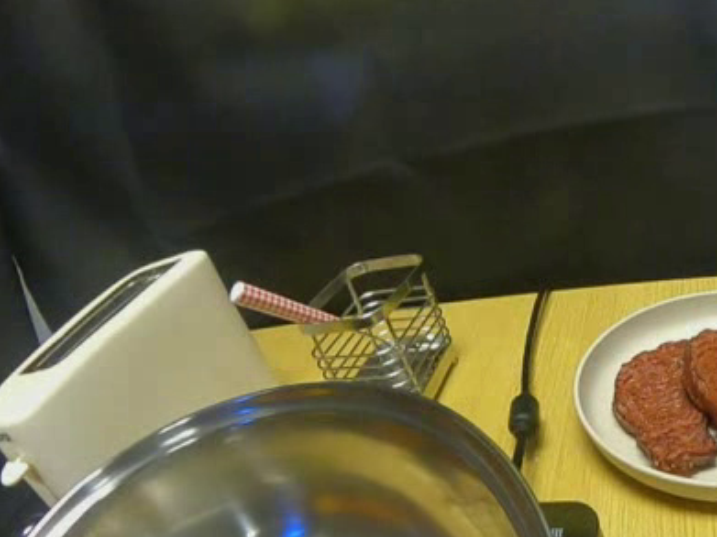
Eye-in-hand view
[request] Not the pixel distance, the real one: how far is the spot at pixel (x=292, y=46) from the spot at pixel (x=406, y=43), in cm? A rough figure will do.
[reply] Approximately 13 cm.
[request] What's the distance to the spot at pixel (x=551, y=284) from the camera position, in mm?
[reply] The depth is 579 mm.
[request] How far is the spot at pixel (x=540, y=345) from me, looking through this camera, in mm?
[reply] Roughly 467 mm from the viewpoint.
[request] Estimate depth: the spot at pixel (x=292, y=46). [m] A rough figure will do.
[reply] About 0.59 m from the camera.
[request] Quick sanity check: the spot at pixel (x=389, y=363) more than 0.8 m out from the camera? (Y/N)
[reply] N
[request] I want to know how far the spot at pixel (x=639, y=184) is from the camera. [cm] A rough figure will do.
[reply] Around 50 cm.
